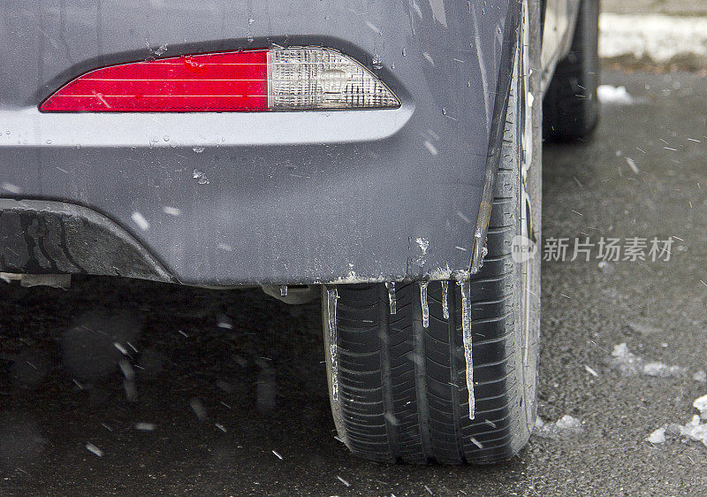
How long do you think the icicle near (467, 340) is? Answer: approximately 0.15 meters
The length of the taillight housing is what? Answer: approximately 0.33 meters
Can you tell how far the icicle near (467, 340) is from the camera? Answer: approximately 1.40 meters
